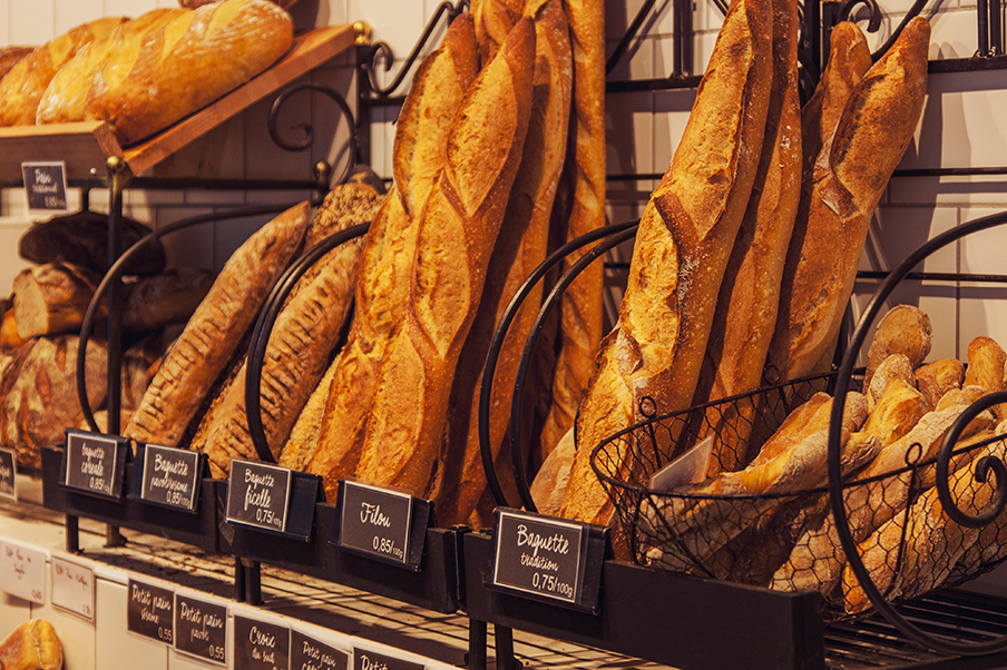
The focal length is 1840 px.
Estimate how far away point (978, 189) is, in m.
1.667
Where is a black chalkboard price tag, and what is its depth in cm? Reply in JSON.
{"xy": [547, 558], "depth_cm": 143.0}
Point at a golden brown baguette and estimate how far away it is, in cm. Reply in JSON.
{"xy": [683, 244], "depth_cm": 153.6}
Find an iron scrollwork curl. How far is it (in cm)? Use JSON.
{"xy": [994, 397], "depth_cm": 134.1}
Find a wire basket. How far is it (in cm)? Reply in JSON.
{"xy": [803, 513], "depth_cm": 139.4}
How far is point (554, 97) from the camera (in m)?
1.773
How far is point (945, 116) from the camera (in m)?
1.685
